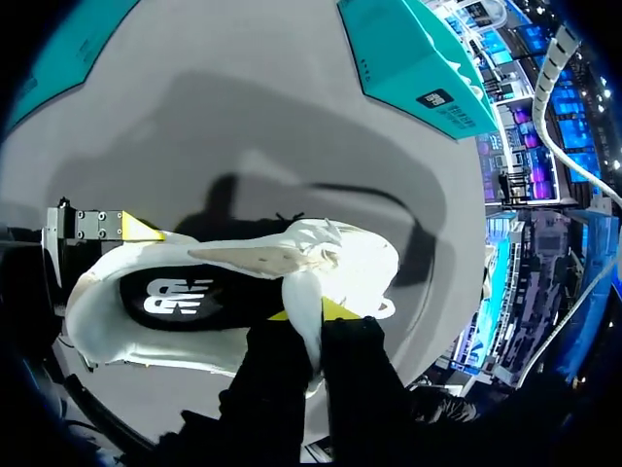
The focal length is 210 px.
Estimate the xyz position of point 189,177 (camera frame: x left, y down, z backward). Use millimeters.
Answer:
(117, -43, -161)

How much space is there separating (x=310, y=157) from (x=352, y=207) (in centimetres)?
8.0

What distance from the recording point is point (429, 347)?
372mm

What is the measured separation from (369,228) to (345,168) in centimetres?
8.3

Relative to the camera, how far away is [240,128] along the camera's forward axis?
184mm

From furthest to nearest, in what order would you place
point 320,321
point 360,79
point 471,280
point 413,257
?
point 471,280 > point 413,257 > point 360,79 > point 320,321

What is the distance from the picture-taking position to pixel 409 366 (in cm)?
33.7

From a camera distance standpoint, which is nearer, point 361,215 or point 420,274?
point 361,215

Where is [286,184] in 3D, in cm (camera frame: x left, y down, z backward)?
(3.0, -4.2, -20.9)

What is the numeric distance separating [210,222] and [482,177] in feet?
2.732

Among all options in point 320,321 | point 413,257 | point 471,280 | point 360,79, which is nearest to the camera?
point 320,321

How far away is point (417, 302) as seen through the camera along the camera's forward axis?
12.92 inches

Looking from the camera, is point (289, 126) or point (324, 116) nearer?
point (289, 126)

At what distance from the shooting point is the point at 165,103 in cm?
14.1

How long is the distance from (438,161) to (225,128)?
1.325ft

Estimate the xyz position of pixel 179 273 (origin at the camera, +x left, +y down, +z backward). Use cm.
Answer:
(10.0, 3.6, -12.4)

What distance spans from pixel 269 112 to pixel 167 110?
0.113 m

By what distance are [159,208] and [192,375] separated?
0.589 feet

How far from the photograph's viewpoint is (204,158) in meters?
0.168

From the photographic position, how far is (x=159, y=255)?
89mm

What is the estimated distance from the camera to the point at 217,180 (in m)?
0.175

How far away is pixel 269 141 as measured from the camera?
199 mm

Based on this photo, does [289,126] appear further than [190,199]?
Yes
